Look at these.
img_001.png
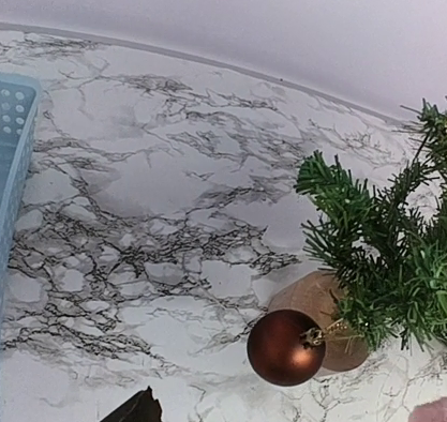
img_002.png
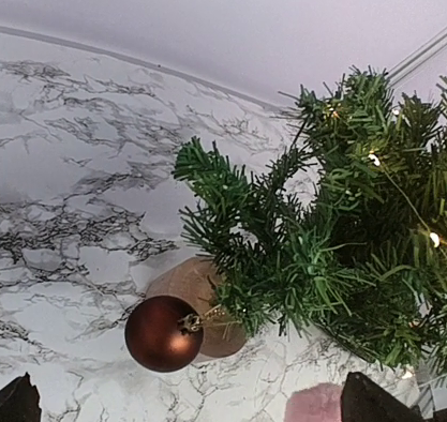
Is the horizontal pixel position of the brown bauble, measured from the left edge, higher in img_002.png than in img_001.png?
no
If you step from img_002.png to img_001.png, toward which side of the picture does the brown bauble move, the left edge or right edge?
right edge
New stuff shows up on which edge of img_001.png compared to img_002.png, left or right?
left
